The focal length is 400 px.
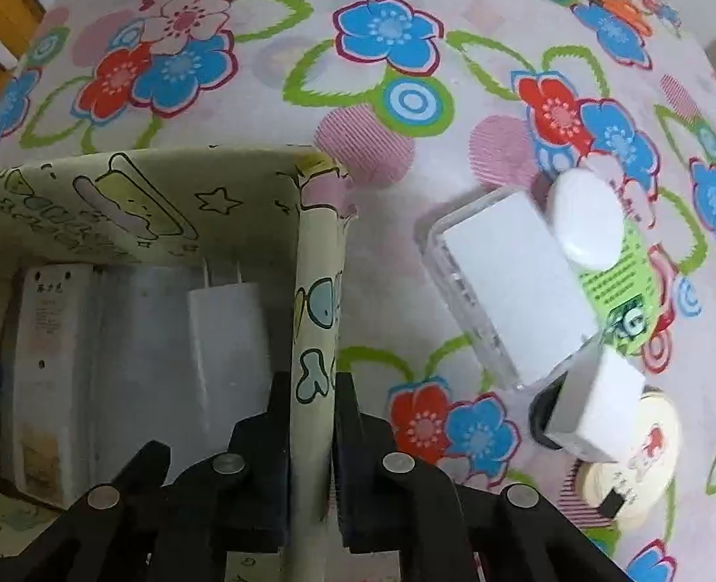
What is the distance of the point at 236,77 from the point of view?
21.4 cm

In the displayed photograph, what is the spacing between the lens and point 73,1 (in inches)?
9.23

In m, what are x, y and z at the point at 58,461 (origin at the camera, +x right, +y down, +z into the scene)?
(-0.137, 0.082, 0.136)

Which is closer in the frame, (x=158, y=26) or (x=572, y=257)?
(x=572, y=257)

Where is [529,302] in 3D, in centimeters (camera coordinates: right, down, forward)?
(7.5, 0.5, 16.3)

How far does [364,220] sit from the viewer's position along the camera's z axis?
7.76 inches

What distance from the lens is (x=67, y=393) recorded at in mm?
143

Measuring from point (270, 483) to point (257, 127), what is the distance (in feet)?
0.627

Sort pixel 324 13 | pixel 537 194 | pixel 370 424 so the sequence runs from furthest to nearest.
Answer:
pixel 324 13 > pixel 537 194 > pixel 370 424

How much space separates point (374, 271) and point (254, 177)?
0.321 feet

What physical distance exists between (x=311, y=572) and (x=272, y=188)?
0.338 feet

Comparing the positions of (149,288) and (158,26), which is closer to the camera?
(149,288)

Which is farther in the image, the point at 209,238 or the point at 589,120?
the point at 589,120

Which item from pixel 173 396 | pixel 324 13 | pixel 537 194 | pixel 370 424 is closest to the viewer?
pixel 370 424

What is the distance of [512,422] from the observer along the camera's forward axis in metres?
0.180

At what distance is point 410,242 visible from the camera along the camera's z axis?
0.196 meters

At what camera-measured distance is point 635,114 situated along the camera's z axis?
22.8cm

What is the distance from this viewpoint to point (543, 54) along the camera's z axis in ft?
0.763

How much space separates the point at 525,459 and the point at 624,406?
0.185ft

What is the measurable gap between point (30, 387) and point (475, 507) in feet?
0.639

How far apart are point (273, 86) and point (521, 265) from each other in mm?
171

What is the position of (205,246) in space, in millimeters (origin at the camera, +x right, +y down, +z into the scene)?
(-57, -17, 142)

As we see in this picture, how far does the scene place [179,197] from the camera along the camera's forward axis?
109 mm
